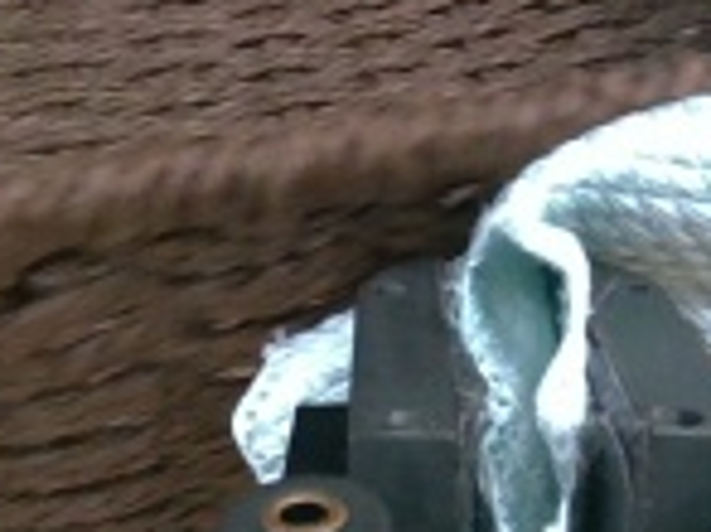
Of the spot at pixel (7, 123) and the spot at pixel (423, 461), the shallower in depth is the spot at pixel (423, 461).
The spot at pixel (307, 166) sits 106 millimeters from the camera.
Given the spot at pixel (191, 490) and the spot at pixel (621, 307), the farther one from the lens is the spot at pixel (191, 490).
Measured from the camera, the spot at pixel (621, 205) is 88 millimeters away.
The camera sees the spot at pixel (302, 171) at a depth of 106 millimeters.
